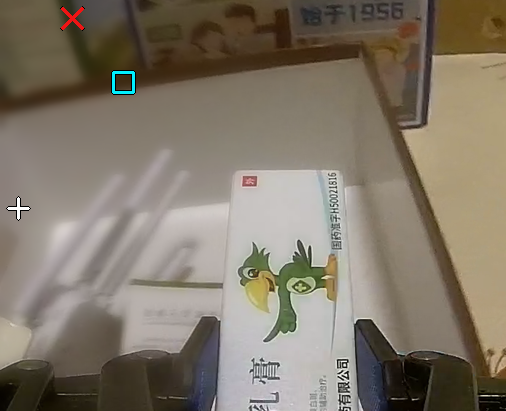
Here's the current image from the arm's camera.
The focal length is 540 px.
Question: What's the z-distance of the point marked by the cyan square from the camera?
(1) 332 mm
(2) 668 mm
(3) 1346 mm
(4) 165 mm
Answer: 1

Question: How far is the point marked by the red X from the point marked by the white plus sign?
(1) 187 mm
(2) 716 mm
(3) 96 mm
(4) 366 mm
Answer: 1

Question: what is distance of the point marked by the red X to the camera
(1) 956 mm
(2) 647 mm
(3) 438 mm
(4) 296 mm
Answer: 3

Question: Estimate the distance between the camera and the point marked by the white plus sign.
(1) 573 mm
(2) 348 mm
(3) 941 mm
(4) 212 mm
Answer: 2

